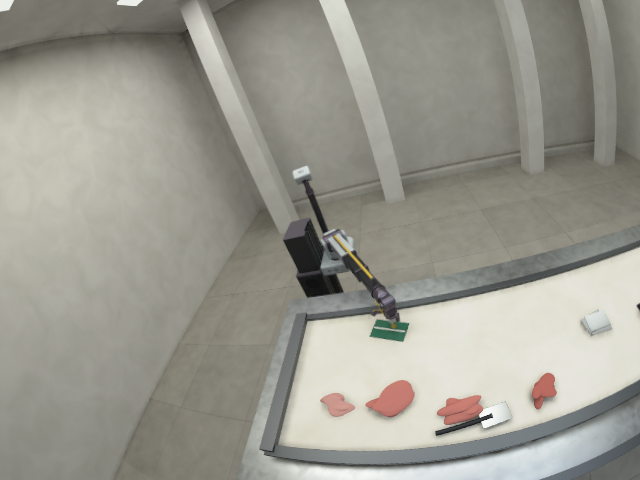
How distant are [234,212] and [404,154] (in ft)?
11.489

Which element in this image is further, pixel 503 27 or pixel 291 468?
pixel 503 27

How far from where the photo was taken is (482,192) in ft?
12.207

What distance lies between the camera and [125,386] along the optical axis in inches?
89.50

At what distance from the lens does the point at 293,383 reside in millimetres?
1293

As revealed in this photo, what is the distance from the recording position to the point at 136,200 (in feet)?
9.973

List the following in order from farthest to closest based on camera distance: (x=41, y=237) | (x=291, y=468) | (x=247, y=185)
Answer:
(x=247, y=185) > (x=41, y=237) > (x=291, y=468)

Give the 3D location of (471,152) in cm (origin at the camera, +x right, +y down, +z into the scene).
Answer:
(298.8, -172.6, 470.2)

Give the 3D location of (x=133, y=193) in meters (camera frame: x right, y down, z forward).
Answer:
(-2.431, -0.606, 3.001)

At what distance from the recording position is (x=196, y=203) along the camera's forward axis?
4207 millimetres

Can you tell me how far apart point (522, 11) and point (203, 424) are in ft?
21.239

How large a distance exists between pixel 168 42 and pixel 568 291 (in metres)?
6.359

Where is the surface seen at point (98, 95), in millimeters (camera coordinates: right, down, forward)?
(-2886, -1883, 2428)

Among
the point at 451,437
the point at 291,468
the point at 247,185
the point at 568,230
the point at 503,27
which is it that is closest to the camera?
the point at 451,437

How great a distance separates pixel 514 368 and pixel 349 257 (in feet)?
3.634

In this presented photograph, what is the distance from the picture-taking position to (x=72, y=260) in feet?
6.743

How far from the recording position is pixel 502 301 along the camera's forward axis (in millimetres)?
1222

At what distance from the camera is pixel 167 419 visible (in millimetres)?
2221

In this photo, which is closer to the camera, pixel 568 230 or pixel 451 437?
pixel 451 437

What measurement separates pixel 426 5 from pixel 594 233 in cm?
437.1

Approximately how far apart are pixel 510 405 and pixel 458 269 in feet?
6.834

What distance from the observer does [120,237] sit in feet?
8.949

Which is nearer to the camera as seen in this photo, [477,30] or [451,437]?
[451,437]
